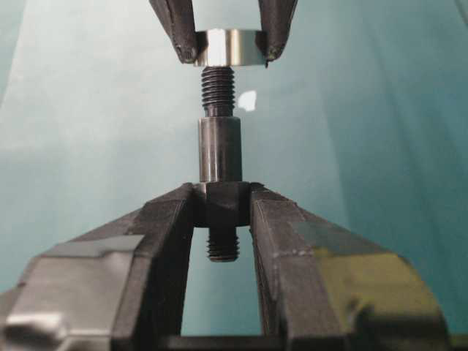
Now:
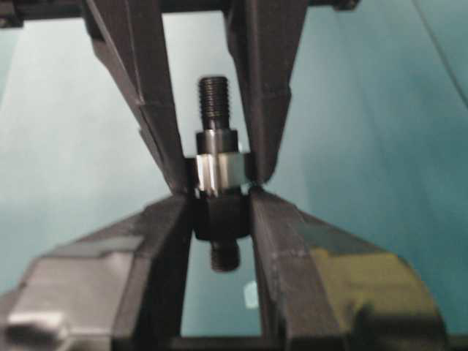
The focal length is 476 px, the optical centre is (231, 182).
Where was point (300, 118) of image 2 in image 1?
[302, 67]
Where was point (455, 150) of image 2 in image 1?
[452, 99]
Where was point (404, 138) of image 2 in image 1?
[403, 87]
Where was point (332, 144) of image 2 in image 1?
[332, 93]
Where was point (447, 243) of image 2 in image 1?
[440, 188]
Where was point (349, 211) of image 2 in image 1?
[346, 157]
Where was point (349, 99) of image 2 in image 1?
[350, 50]
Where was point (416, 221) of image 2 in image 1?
[411, 167]
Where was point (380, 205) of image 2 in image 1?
[377, 151]
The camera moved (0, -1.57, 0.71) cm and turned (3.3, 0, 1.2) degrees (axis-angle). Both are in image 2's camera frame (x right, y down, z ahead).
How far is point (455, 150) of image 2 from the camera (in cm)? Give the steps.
In image 1: (452, 99)
Lens distortion: small
Without the rotation = (452, 99) rotated by (-3.3, 0, -1.2) degrees = (449, 122)
Parallax in y = 122 − 150 = -28 px
Pixels from centre = 122 − 182 = -60 px
Depth = (focal length × move down − pixels from centre × move ahead) / parallax = (476 × (-1.57) − (-60) × 0.71) / (-28) = (-747.32 − (-42.6)) / (-28) = -704.72 / (-28) = 25.2 cm
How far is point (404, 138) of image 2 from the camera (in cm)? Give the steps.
In image 1: (403, 87)
Lens distortion: small
Without the rotation = (403, 87) rotated by (-3.3, 0, -1.2) degrees = (400, 112)
Parallax in y = 112 − 138 = -26 px
Pixels from centre = 112 − 182 = -70 px
Depth = (focal length × move down − pixels from centre × move ahead) / parallax = (476 × (-1.57) − (-70) × 0.71) / (-26) = (-747.32 − (-49.7)) / (-26) = -697.62 / (-26) = 26.8 cm
